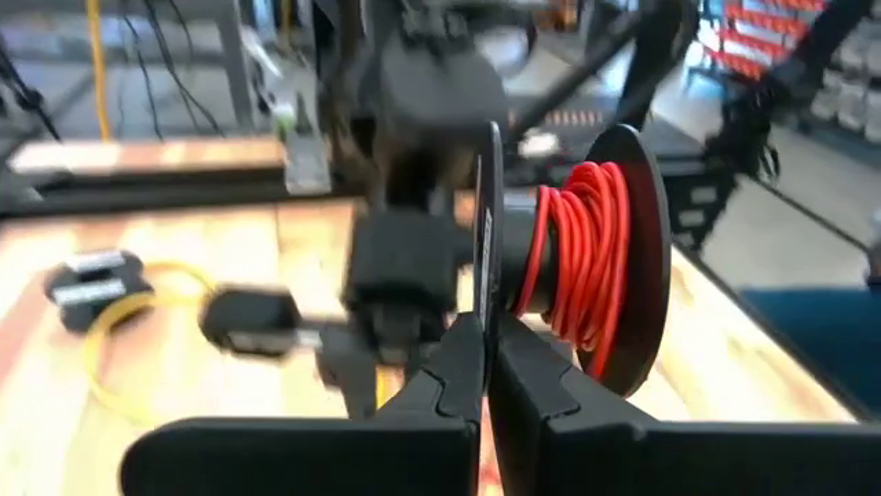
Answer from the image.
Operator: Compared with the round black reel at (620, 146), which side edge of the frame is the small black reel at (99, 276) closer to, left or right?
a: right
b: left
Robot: b
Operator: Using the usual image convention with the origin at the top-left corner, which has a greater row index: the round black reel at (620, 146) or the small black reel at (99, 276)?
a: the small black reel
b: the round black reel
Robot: a
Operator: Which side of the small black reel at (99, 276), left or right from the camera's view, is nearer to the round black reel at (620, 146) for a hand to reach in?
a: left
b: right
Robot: b
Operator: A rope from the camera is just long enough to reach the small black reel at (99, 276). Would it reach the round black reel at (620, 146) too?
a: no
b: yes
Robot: b
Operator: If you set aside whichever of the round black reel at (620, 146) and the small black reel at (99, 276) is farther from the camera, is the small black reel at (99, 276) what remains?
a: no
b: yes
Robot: a
